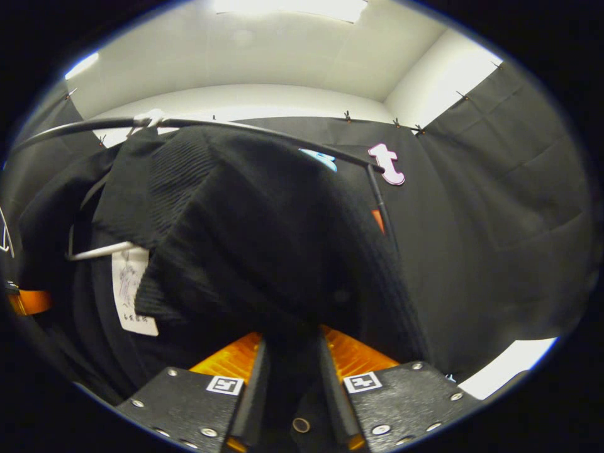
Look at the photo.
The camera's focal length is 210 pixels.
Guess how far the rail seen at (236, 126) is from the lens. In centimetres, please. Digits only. 22.7
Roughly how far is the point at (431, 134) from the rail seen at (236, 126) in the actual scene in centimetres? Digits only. 141.4
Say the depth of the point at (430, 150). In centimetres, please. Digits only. 106.0
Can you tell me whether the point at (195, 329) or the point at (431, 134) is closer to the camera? point at (195, 329)
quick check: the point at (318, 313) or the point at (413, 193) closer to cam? point at (318, 313)
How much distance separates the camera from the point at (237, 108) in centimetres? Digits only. 161.0
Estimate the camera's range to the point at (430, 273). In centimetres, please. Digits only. 80.4
